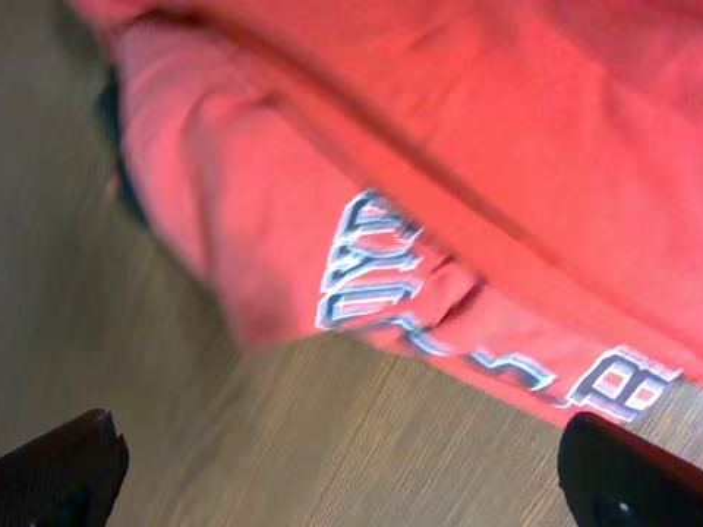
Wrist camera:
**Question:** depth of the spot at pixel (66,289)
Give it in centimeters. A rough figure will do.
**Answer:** 32 cm.

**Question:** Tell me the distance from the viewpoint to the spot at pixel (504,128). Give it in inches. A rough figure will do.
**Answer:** 9 in.

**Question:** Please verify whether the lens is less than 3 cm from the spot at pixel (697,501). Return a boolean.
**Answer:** False

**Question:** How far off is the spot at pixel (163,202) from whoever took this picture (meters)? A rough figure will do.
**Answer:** 0.22 m.

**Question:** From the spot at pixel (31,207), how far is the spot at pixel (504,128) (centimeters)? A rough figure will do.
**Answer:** 31 cm.

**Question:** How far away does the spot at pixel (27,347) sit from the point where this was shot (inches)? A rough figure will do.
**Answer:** 13 in.

